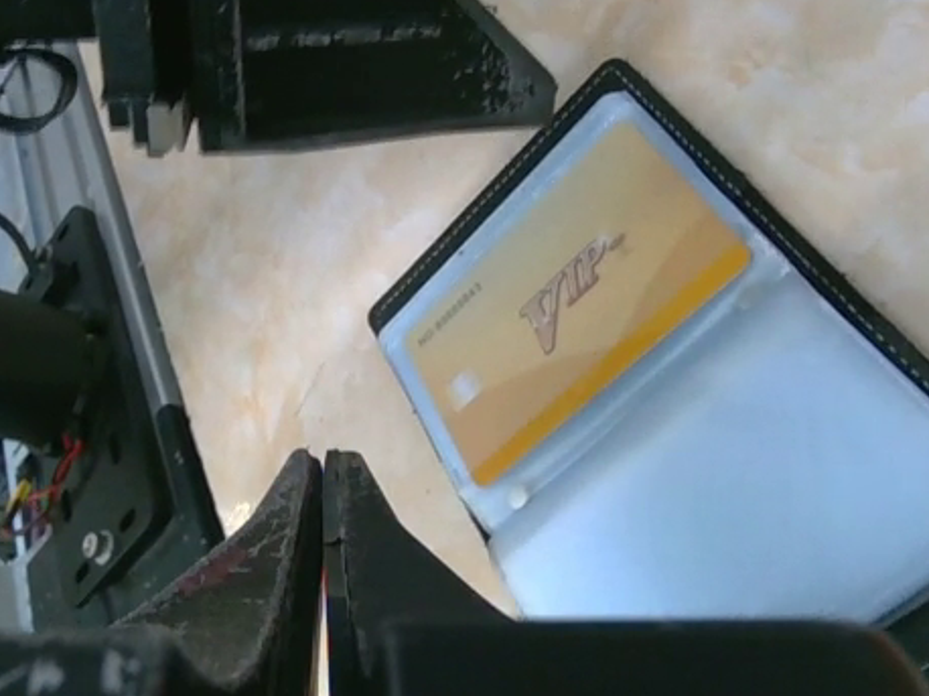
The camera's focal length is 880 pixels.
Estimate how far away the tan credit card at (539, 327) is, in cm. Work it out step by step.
Physical span ≈ 8.6 cm
Edges: (442, 419), (691, 186)
Span in pixels = √((691 - 442)² + (419 - 186)²) = 341 px
Depth = focal length · physical span / span in pixels = 880 · 8.6 / 341 = 22.2 cm
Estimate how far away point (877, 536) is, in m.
0.16
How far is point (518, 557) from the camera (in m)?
0.21
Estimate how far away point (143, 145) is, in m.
0.17
